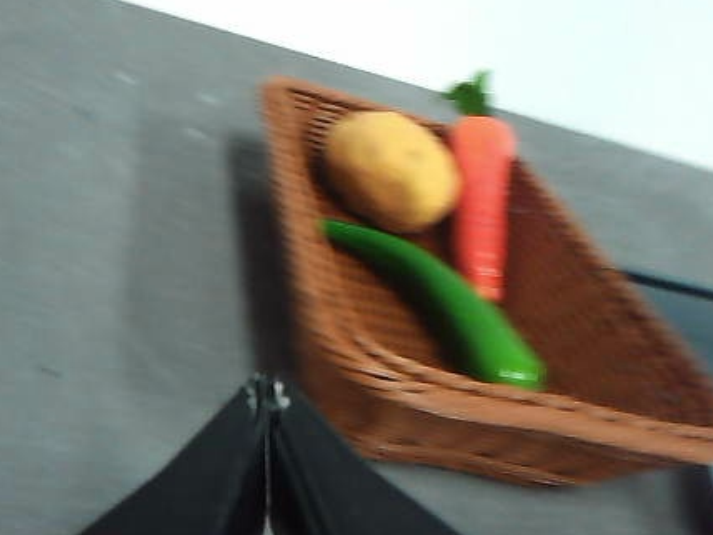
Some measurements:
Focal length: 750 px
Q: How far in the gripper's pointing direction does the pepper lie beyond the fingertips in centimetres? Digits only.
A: 23.7
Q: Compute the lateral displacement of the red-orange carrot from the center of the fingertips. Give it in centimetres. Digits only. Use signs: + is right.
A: 12.9
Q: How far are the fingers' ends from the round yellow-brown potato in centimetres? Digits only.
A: 32.5
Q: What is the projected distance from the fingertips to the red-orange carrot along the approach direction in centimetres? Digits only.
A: 33.1
